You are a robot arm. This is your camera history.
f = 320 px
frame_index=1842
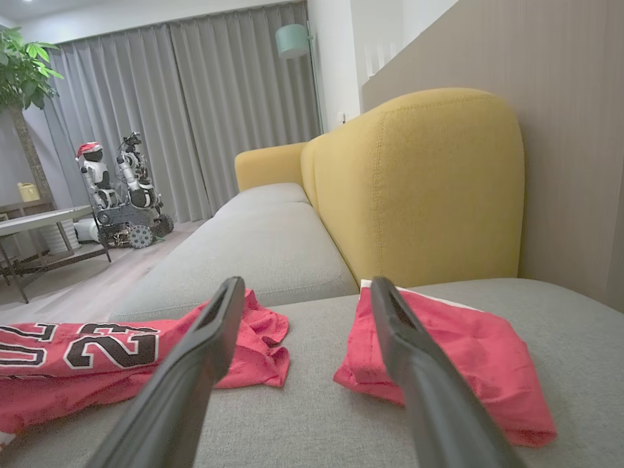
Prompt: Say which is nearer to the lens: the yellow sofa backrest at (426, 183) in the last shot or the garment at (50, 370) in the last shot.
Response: The nearer one is the garment.

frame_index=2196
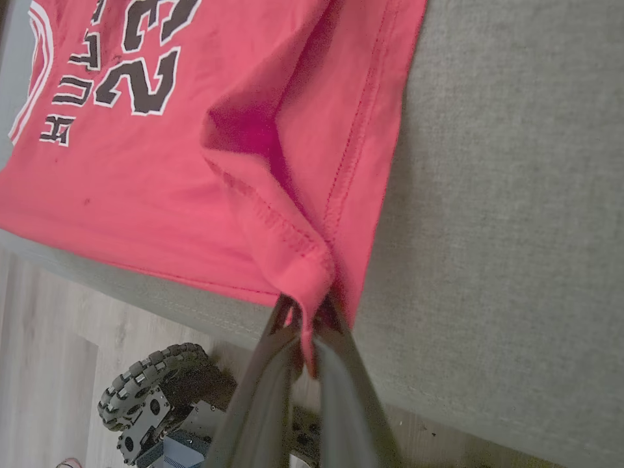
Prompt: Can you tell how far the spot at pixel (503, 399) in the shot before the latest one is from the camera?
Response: That's 211 mm.

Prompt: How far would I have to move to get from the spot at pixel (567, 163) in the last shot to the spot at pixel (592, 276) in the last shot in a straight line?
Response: Roughly 37 mm in a straight line.

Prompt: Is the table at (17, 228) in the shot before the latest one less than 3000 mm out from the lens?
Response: Yes

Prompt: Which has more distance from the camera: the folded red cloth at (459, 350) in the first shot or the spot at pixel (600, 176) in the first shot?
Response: It would be the spot at pixel (600, 176) in the first shot.

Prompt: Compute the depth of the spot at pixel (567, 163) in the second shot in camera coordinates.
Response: 102 mm or so.

